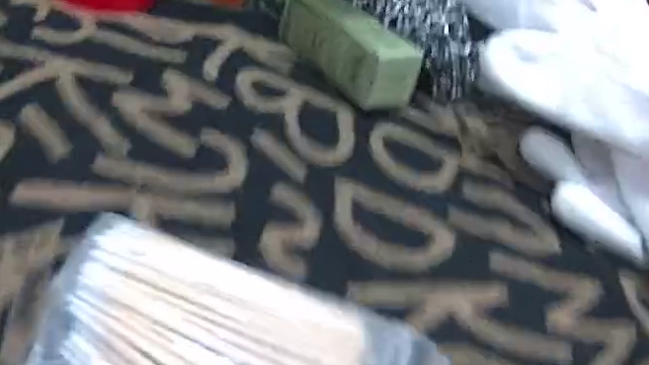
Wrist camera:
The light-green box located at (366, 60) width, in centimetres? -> 2.9 centimetres
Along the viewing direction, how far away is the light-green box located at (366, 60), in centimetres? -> 25.9 centimetres
